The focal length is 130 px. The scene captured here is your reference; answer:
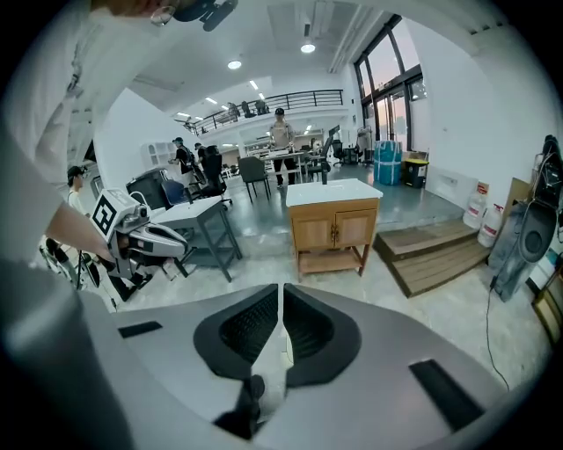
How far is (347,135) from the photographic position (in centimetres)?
494.0

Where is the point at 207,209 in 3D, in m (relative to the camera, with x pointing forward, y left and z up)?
(1.006, 0.620, 0.102)

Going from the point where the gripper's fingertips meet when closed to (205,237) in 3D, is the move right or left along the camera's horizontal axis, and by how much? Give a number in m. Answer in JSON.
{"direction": "left", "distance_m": 0.609}

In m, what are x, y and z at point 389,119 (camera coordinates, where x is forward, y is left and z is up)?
(2.666, -3.108, 3.012)

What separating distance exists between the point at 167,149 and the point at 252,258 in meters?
3.806

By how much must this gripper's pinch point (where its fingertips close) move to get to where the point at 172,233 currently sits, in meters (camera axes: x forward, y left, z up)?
(0.131, 0.228, 0.029)

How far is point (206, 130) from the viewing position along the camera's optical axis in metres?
5.146

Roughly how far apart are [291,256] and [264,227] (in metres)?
0.456

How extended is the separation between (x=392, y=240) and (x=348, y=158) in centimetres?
513.7

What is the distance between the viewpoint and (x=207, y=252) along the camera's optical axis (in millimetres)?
1435

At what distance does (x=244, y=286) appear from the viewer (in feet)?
3.849

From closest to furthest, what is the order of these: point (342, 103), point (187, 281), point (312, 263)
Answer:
1. point (312, 263)
2. point (187, 281)
3. point (342, 103)

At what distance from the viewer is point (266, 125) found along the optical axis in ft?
16.715

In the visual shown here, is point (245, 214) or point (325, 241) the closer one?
point (325, 241)

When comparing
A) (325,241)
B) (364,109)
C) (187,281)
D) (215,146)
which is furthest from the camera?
(364,109)

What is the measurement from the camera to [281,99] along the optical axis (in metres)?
4.748

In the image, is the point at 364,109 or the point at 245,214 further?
the point at 364,109

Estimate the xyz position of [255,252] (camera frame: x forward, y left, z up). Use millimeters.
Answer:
(1503, 315, -356)

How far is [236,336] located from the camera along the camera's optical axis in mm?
62

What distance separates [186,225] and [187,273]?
0.836 meters

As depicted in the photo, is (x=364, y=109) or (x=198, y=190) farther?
(x=364, y=109)

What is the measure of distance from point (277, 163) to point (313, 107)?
15.719 ft

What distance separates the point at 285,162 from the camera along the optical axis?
2.406 m

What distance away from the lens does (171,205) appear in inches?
68.15

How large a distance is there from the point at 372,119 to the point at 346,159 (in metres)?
1.963

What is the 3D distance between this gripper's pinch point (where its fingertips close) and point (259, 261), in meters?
1.439

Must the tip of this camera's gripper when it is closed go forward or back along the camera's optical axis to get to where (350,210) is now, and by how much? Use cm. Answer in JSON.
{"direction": "forward", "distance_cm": 65.9}
